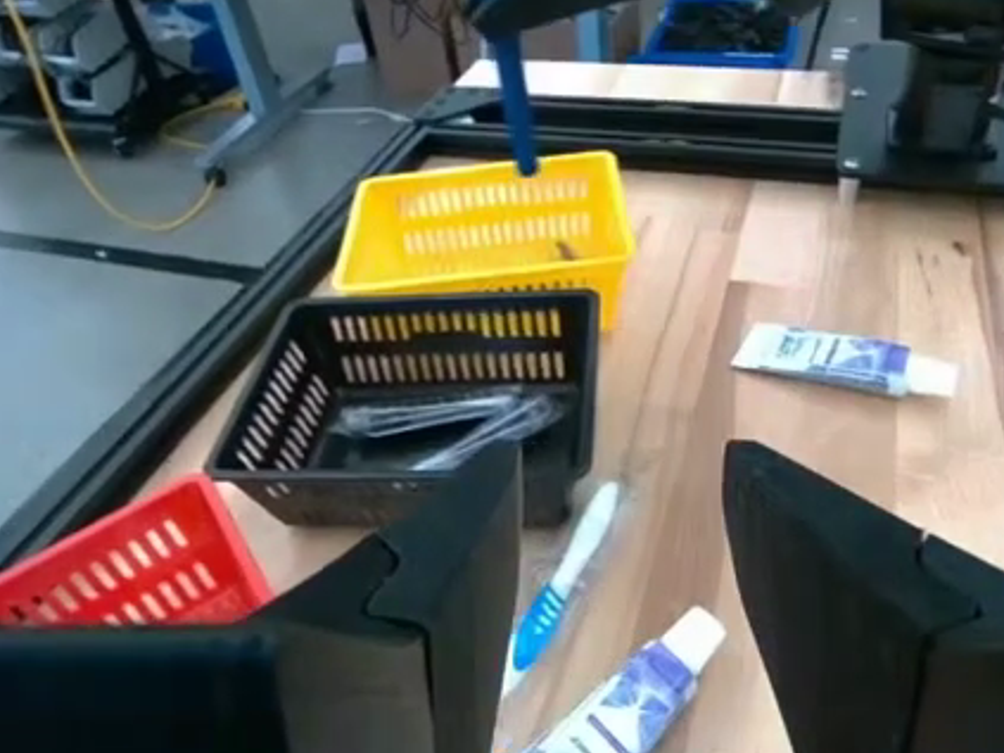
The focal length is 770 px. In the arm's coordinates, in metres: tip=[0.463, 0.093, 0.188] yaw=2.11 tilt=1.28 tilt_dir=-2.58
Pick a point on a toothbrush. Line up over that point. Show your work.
Toothbrush: at (547, 609)
Where the gripper would land: below the picture
Error right in the picture ~ -0.029 m
Error up in the picture ~ 0.098 m
Picture right, in the arm's axes = (cos(yaw), sin(yaw)) = (cos(2.11), sin(2.11)) = (-0.513, 0.858)
Picture up, in the arm's axes = (-sin(yaw), cos(yaw)) = (-0.858, -0.513)
Move = error right * picture right + error up * picture up = -0.029 * (-0.513, 0.858) + 0.098 * (-0.858, -0.513) = (-0.069, -0.075) m
Goal = tip + move = (0.463, 0.093) + (-0.069, -0.075) = (0.394, 0.018) m
Length of the move = sqrt((-0.069)**2 + (-0.075)**2) = 0.102 m
Lined up before the move (within 0.02 m)? 0.102 >= 0.02, so no
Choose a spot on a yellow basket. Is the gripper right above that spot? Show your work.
Yellow basket: at (473, 229)
Where the gripper would land: below the picture
Error right in the picture ~ -0.074 m
Error up in the picture ~ 0.351 m
Picture right, in the arm's axes = (cos(yaw), sin(yaw)) = (cos(2.11), sin(2.11)) = (-0.513, 0.858)
Picture up, in the arm's axes = (-sin(yaw), cos(yaw)) = (-0.858, -0.513)
Move = error right * picture right + error up * picture up = -0.074 * (-0.513, 0.858) + 0.351 * (-0.858, -0.513) = (-0.263, -0.244) m
Goal = tip + move = (0.463, 0.093) + (-0.263, -0.244) = (0.200, -0.151) m
Length of the move = sqrt((-0.263)**2 + (-0.244)**2) = 0.359 m
Lined up (within 0.02 m)? 0.359 >= 0.02, so no
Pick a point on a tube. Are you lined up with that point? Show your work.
Tube: at (869, 364)
Where the gripper would land: below the picture
Error right in the picture ~ 0.124 m
Error up in the picture ~ 0.210 m
Picture right, in the arm's axes = (cos(yaw), sin(yaw)) = (cos(2.11), sin(2.11)) = (-0.513, 0.858)
Picture up, in the arm's axes = (-sin(yaw), cos(yaw)) = (-0.858, -0.513)
Move = error right * picture right + error up * picture up = 0.124 * (-0.513, 0.858) + 0.210 * (-0.858, -0.513) = (-0.244, -0.001) m
Goal = tip + move = (0.463, 0.093) + (-0.244, -0.001) = (0.219, 0.092) m
Length of the move = sqrt((-0.244)**2 + (-0.001)**2) = 0.244 m
Lined up (within 0.02 m)? 0.244 >= 0.02, so no
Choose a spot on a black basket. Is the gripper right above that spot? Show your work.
Black basket: at (357, 350)
Where the gripper would land: below the picture
Error right in the picture ~ -0.125 m
Error up in the picture ~ 0.237 m
Picture right, in the arm's axes = (cos(yaw), sin(yaw)) = (cos(2.11), sin(2.11)) = (-0.513, 0.858)
Picture up, in the arm's axes = (-sin(yaw), cos(yaw)) = (-0.858, -0.513)
Move = error right * picture right + error up * picture up = -0.125 * (-0.513, 0.858) + 0.237 * (-0.858, -0.513) = (-0.139, -0.229) m
Goal = tip + move = (0.463, 0.093) + (-0.139, -0.229) = (0.324, -0.136) m
Length of the move = sqrt((-0.139)**2 + (-0.229)**2) = 0.268 m
Lined up (within 0.02 m)? 0.268 >= 0.02, so no
